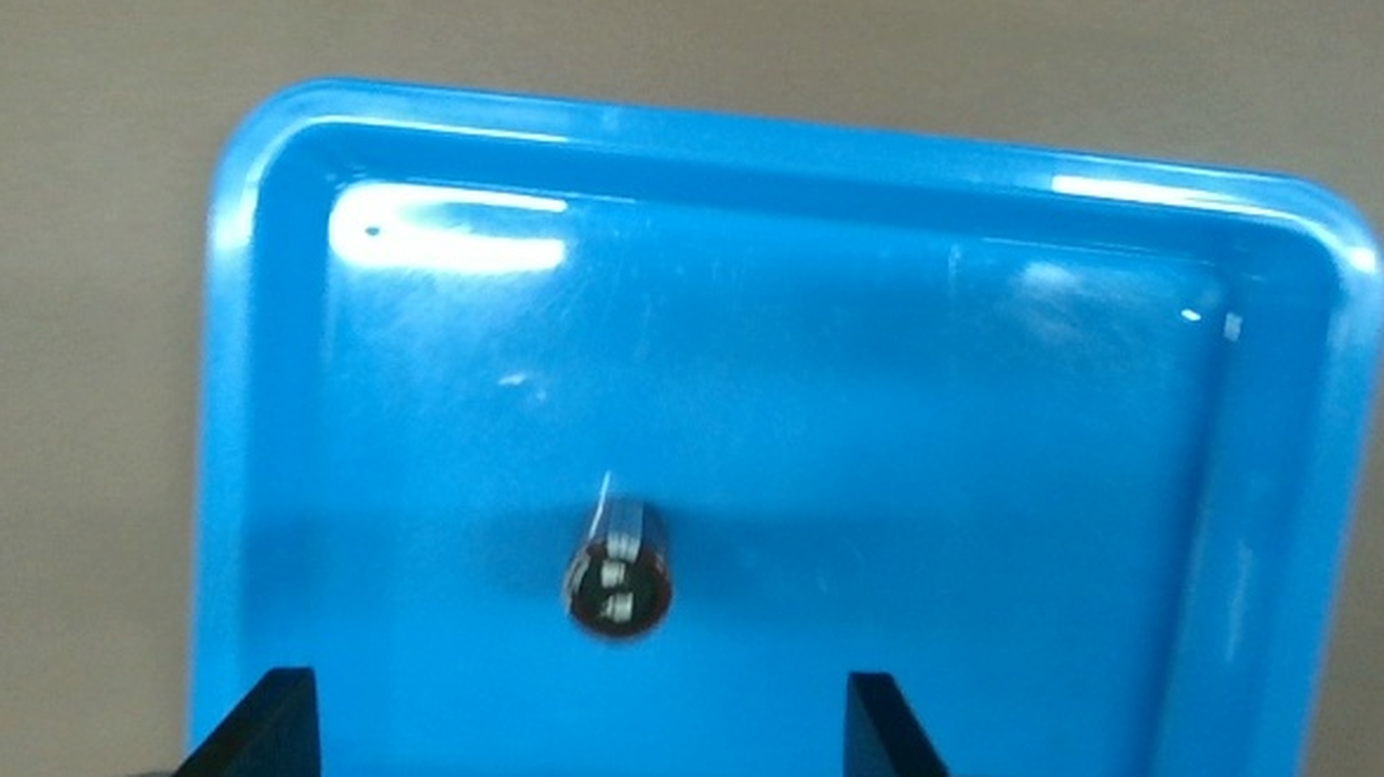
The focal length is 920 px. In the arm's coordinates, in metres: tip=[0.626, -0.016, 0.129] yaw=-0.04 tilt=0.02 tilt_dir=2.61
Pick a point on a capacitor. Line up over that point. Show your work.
Capacitor: pixel (620, 578)
Where the gripper would land: (605, 583)
Gap right in the image ≈ 0.004 m
Gap up in the image ≈ 0.001 m
Image right, in the arm's axes = (cos(yaw), sin(yaw)) = (cos(-0.04), sin(-0.04)) = (0.999, -0.040)
Image up, in the arm's axes = (-sin(yaw), cos(yaw)) = (0.040, 0.999)
Move = gap right * image right + gap up * image up = 0.004 * (0.999, -0.040) + 0.001 * (0.040, 0.999) = (0.004, 0.001) m
Goal = tip + move = (0.626, -0.016) + (0.004, 0.001) = (0.630, -0.015) m
Distance to move = sqrt(0.004^2 + 0.001^2) = 0.004 m
Lined up to begin with (within 0.02 m)? 0.004 < 0.02, so yes
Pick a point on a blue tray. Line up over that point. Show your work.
Blue tray: pixel (1196, 582)
Where the gripper would land: (605, 583)
Gap right in the image ≈ 0.188 m
Gap up in the image ≈ -0.016 m
Image right, in the arm's axes = (cos(yaw), sin(yaw)) = (cos(-0.04), sin(-0.04)) = (0.999, -0.040)
Image up, in the arm's axes = (-sin(yaw), cos(yaw)) = (0.040, 0.999)
Move = gap right * image right + gap up * image up = 0.188 * (0.999, -0.040) + (-0.016) * (0.040, 0.999) = (0.187, -0.024) m
Goal = tip + move = (0.626, -0.016) + (0.187, -0.024) = (0.813, -0.040) m
Distance to move = sqrt(0.187^2 + (-0.024)^2) = 0.189 m
Lined up to begin with (within 0.02 m)? 0.189 >= 0.02, so no
